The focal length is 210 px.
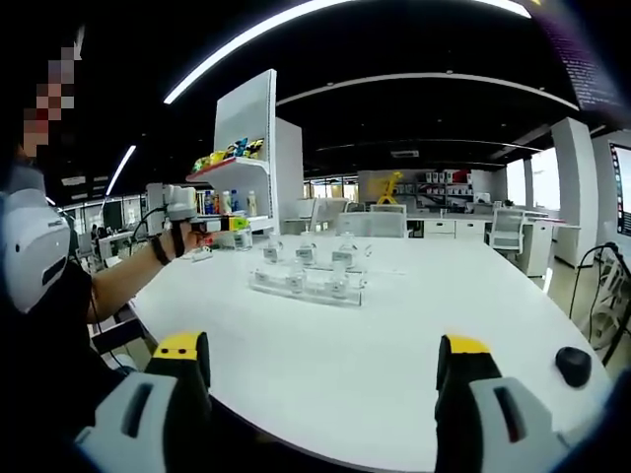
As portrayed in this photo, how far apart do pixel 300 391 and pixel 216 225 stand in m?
0.34

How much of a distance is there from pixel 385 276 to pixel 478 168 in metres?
6.48

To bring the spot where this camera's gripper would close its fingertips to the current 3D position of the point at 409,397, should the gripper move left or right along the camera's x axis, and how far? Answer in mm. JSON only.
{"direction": "right", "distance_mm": 99}

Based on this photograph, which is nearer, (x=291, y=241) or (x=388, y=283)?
(x=388, y=283)

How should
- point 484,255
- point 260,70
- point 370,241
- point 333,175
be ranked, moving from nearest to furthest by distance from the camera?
point 484,255 < point 370,241 < point 260,70 < point 333,175

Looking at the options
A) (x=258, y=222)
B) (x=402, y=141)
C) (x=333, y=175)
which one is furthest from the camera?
(x=333, y=175)

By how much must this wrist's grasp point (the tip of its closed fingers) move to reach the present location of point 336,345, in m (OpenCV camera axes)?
(0.011, 0.131, 0.198)

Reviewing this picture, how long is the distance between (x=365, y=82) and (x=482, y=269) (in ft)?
9.79

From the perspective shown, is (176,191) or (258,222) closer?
(176,191)

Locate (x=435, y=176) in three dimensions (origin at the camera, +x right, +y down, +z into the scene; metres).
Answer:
(3.337, -1.825, 5.391)

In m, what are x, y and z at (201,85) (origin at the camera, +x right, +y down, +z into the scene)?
(-1.740, -2.182, 1.976)

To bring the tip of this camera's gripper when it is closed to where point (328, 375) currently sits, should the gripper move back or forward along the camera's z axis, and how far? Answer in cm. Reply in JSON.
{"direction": "forward", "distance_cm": 12.5}

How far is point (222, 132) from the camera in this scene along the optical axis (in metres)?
1.52

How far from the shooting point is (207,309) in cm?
44.2

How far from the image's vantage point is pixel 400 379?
227 mm

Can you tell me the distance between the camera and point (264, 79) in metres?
1.23

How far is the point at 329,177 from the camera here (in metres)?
5.62

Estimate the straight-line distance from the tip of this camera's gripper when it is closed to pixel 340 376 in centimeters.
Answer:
19.0

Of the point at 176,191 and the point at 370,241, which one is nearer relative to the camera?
the point at 176,191

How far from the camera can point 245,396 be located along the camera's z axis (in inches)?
8.07

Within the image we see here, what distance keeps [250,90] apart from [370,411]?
191.8 centimetres

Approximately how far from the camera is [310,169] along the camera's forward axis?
5739mm

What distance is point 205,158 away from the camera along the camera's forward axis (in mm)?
1379

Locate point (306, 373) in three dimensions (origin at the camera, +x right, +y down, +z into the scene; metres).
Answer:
(-0.026, 0.201, 0.258)

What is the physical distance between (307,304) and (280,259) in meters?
0.17

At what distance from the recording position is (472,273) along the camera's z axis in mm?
557

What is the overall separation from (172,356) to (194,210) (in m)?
0.38
